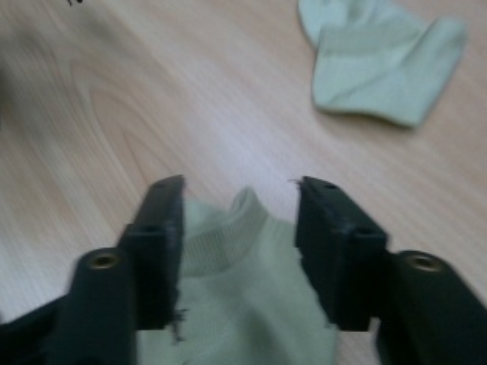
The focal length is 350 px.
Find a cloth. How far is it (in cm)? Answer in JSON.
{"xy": [389, 57], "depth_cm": 21.9}
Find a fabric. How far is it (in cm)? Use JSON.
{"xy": [257, 337], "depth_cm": 14.6}
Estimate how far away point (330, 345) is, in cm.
14.7
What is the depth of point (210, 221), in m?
0.168
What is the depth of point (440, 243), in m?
0.168
